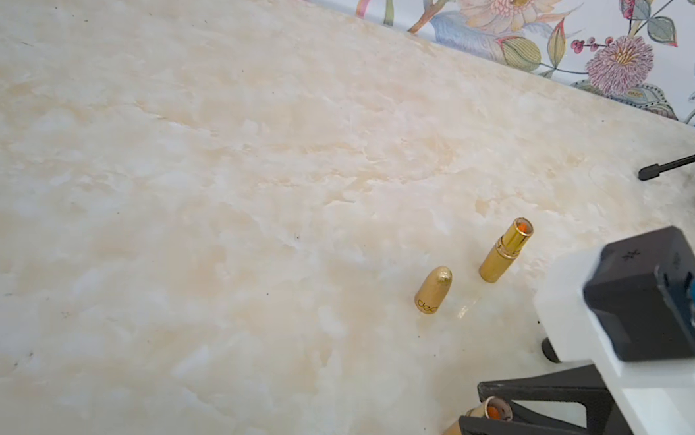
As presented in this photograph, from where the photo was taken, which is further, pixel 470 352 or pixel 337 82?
pixel 337 82

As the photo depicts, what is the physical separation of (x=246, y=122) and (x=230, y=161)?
49 millimetres

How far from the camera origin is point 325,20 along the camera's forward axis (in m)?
0.538

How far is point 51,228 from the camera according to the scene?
0.994 ft

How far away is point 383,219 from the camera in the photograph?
0.368m

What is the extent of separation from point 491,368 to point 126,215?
0.272m

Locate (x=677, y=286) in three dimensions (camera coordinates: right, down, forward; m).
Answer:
(0.096, 0.019, 0.119)

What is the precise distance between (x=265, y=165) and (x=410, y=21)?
1.123 ft

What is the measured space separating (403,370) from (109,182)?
0.240m

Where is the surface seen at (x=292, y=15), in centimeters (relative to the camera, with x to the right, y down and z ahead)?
(-5.7, -21.0, 52.6)

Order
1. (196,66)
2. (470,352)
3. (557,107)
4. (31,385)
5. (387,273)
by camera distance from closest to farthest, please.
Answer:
(31,385), (470,352), (387,273), (196,66), (557,107)

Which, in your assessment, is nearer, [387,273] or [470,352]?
[470,352]

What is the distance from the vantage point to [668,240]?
12.5cm

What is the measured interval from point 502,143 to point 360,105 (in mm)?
159

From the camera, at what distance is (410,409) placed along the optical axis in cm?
27.3

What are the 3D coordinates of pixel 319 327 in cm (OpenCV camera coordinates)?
(-1.8, 7.0, 29.7)

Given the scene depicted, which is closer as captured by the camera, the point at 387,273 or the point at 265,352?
the point at 265,352

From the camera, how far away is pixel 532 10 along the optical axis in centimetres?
57.5

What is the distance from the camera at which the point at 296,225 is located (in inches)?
13.58

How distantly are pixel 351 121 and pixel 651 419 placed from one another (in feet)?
1.152

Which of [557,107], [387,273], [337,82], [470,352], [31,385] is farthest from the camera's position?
[557,107]

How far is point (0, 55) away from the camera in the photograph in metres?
0.387

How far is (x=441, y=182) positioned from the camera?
1.358 ft
